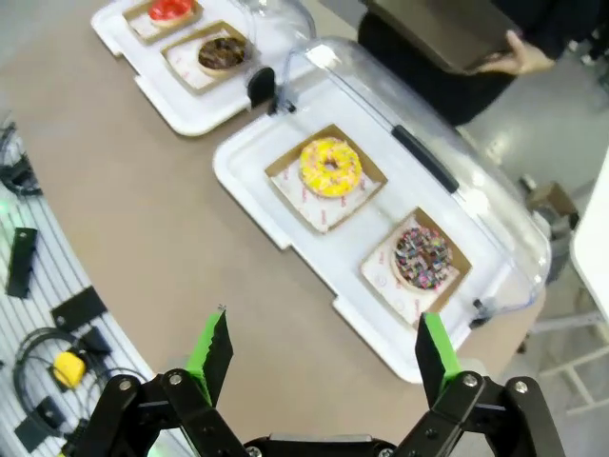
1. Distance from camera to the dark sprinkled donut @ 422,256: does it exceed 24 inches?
No
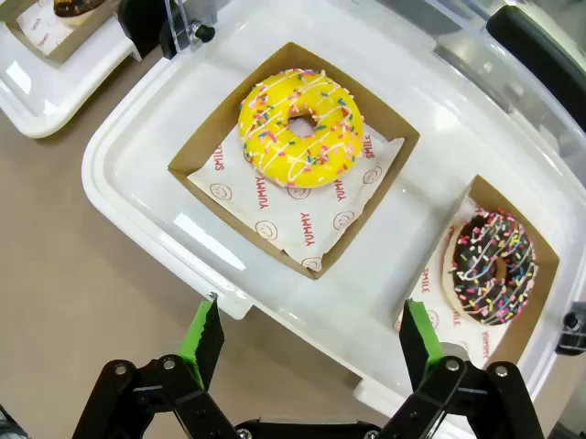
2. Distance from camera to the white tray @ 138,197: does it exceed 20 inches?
No
